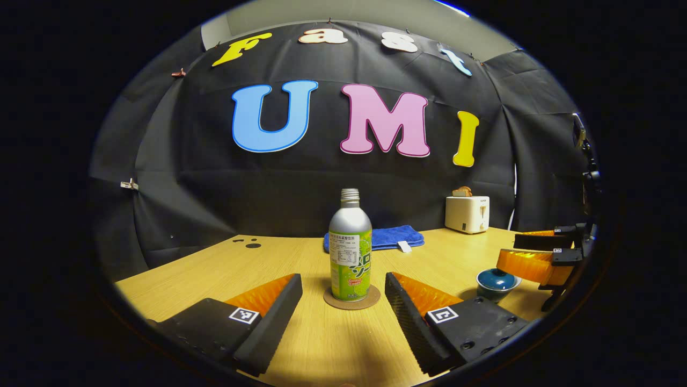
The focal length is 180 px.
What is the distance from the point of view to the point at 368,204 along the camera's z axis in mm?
622

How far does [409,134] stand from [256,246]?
27.52 inches

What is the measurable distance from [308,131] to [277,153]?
5.20 inches

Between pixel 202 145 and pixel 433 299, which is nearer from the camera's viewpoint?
pixel 433 299

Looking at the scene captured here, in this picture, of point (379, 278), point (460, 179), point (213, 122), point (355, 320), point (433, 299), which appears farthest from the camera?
point (460, 179)

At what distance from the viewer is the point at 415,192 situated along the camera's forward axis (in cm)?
63.4

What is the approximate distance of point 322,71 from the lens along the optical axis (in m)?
0.486

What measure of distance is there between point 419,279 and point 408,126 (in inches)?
22.00

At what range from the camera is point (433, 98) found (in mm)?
534

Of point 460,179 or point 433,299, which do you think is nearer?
point 433,299

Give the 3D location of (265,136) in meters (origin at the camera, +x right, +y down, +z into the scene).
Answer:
(-0.255, -0.225, 0.497)

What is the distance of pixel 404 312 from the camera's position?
84 mm

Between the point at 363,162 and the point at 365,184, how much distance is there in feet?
0.282

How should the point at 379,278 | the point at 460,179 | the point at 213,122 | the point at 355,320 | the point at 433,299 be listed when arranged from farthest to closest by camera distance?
the point at 460,179 → the point at 213,122 → the point at 379,278 → the point at 355,320 → the point at 433,299

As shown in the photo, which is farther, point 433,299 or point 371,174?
point 371,174

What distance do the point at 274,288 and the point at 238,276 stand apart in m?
0.270

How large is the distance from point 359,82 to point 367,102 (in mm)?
110

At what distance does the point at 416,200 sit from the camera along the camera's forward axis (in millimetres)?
643

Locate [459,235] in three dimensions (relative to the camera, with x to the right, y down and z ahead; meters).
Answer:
(0.467, 0.176, 0.555)

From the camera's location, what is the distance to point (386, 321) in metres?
0.167

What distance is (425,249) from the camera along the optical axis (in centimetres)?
46.0

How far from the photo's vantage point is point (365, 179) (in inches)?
23.38

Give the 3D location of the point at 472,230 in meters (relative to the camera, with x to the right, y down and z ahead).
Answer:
(0.508, 0.153, 0.516)
